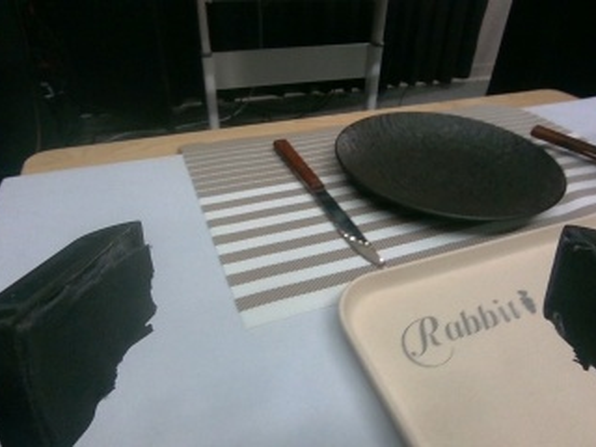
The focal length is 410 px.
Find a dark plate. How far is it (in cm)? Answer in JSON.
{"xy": [447, 164], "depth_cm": 39.7}
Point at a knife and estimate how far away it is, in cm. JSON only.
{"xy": [349, 230], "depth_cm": 31.5}
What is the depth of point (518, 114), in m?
0.536
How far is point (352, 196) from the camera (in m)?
0.357
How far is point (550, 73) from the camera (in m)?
1.327
